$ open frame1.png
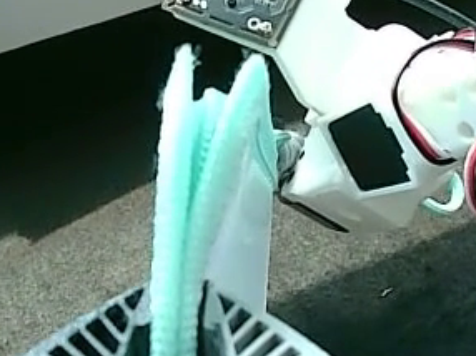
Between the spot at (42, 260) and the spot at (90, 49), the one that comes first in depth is the spot at (42, 260).
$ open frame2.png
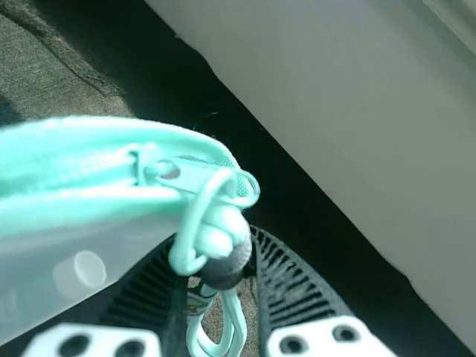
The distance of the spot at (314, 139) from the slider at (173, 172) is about 31.2 cm.
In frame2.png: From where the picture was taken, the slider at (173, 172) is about 11.8 cm away.
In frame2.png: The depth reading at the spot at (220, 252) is 10.7 cm.
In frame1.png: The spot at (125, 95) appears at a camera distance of 50.2 cm.
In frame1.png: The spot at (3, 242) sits 42.6 cm from the camera.
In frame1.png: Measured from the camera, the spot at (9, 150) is 46.9 cm away.
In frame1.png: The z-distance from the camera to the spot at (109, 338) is 11.9 cm.
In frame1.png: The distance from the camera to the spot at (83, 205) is 44.5 cm.
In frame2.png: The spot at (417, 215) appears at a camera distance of 37.1 cm.
